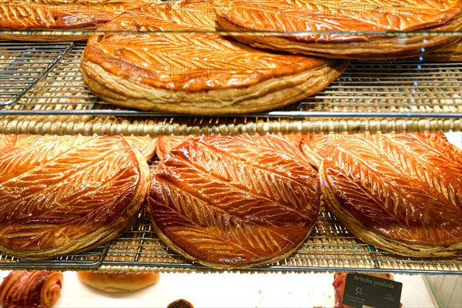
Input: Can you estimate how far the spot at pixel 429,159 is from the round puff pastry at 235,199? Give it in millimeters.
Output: roughly 292 mm
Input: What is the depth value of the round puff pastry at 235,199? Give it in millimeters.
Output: roughly 829 mm
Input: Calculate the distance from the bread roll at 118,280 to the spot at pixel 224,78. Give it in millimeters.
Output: roughly 494 mm
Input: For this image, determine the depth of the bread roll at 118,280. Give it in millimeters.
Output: roughly 1022 mm
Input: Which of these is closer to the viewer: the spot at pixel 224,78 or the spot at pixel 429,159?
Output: the spot at pixel 224,78
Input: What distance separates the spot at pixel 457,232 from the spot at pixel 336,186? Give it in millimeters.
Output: roughly 174 mm
